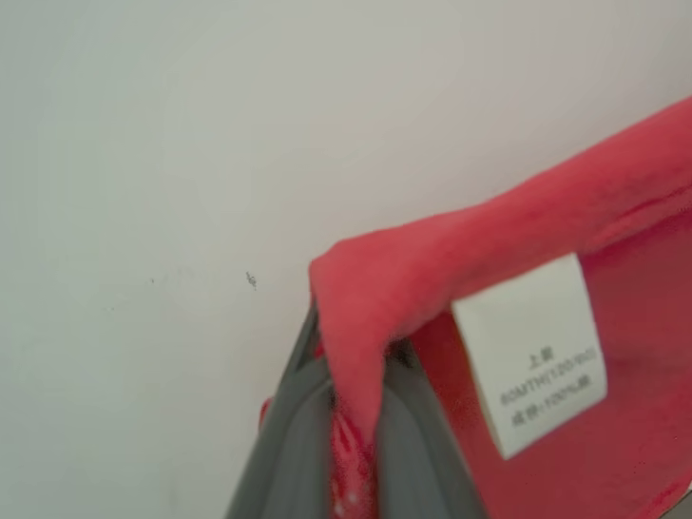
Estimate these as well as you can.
point (232, 114) depth estimate (mm) = 338
camera-nearest of point (191, 91) and point (181, 406) = point (181, 406)
point (123, 391) range from camera (mm) = 251
closest to lens, point (233, 117) or point (110, 421) = point (110, 421)
point (41, 494) z distance from camera (mm) = 236
distance between point (41, 494) and point (110, 421) (mm) = 47
point (233, 117) to point (232, 114) straight line (mm) = 2
